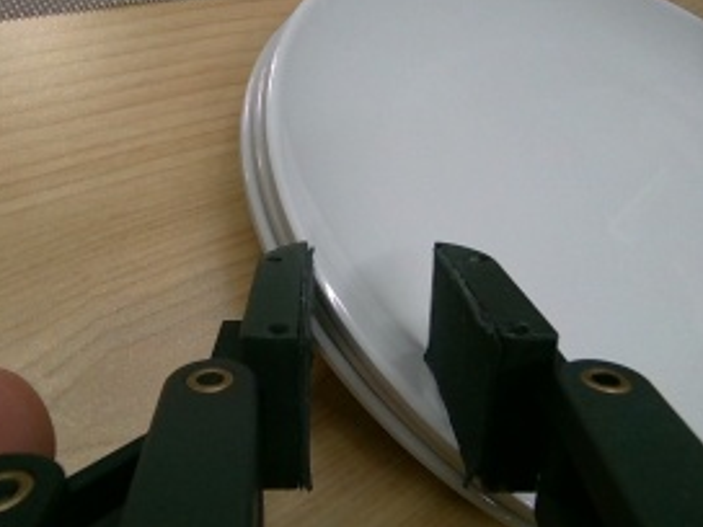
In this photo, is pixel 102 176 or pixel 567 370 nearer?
pixel 567 370

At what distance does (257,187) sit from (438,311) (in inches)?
1.76

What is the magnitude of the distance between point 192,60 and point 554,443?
0.151m

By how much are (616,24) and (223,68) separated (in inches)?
5.71

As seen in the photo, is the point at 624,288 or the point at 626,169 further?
the point at 626,169

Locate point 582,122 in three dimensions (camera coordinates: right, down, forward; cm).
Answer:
(7.9, -4.8, 19.5)

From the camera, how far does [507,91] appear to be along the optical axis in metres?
0.191

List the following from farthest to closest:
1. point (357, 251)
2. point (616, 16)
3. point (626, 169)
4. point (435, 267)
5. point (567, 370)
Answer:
1. point (616, 16)
2. point (626, 169)
3. point (357, 251)
4. point (435, 267)
5. point (567, 370)

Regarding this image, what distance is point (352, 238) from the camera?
127 millimetres

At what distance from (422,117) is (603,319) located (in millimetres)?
77

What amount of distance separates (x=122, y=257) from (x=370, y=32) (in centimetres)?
9.8

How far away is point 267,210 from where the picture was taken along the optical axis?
107 mm

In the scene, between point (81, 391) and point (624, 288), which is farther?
point (624, 288)

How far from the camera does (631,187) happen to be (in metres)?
0.186

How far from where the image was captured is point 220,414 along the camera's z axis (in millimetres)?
62

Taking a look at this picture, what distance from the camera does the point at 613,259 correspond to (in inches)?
6.60

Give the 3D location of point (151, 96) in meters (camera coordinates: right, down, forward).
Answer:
(-0.057, -0.048, 0.157)

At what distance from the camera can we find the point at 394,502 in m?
0.118

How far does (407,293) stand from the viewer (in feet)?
0.408

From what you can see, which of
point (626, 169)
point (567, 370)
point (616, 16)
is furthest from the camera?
point (616, 16)

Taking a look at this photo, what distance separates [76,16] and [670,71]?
0.204 m

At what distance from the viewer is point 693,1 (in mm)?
342

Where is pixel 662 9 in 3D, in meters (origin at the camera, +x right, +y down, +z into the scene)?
(0.114, -0.094, 0.211)
